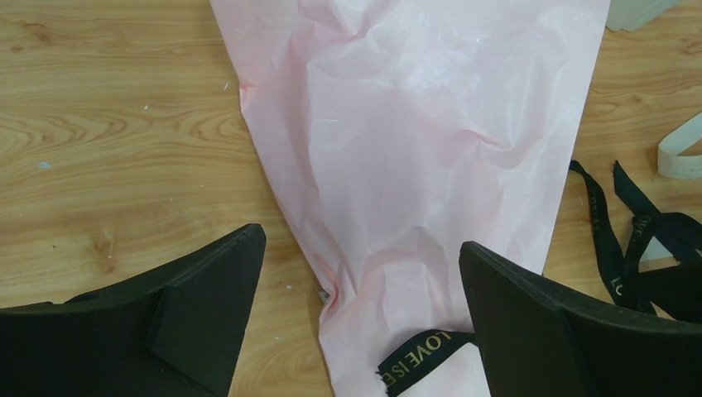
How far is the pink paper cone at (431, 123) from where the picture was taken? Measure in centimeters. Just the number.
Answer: 24.6
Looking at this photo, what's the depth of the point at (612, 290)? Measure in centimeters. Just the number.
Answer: 33.4
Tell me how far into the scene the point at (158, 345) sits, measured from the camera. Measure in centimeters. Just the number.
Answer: 7.7
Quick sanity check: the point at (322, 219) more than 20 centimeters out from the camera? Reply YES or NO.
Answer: YES
